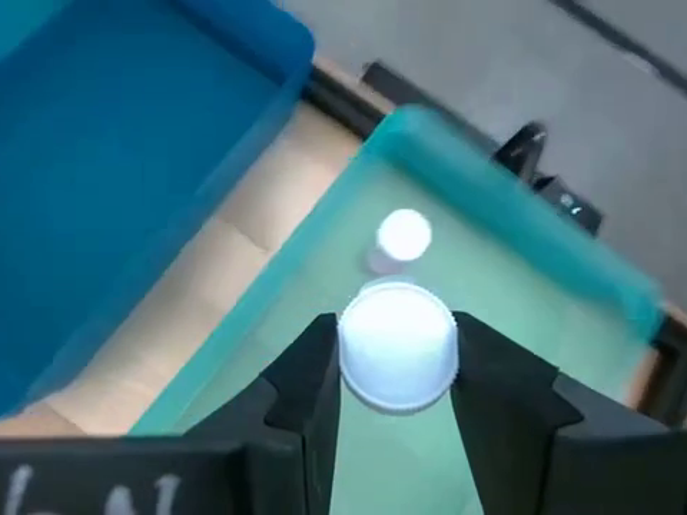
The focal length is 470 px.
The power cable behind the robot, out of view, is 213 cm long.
### depth of the small pale bottle at pixel 397,344
Answer in a sentence.
The small pale bottle at pixel 397,344 sits about 93 millimeters away.

### What's the camera depth reading for the surface at 548,454? Answer in a sentence.
The depth is 60 millimeters.

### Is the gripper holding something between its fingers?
Yes, it is

### For this image, determine the depth of the surface at 305,133. Tell me briefly.
Depth: 314 millimeters.

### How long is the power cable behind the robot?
The power cable is 213 cm long.

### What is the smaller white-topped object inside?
The teal tray

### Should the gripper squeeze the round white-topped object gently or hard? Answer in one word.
Gently

### Which is at a greater distance from the camera, the white cap at pixel 397,375 or the surface at 296,303? Answer in a sentence.
That's the surface at 296,303.

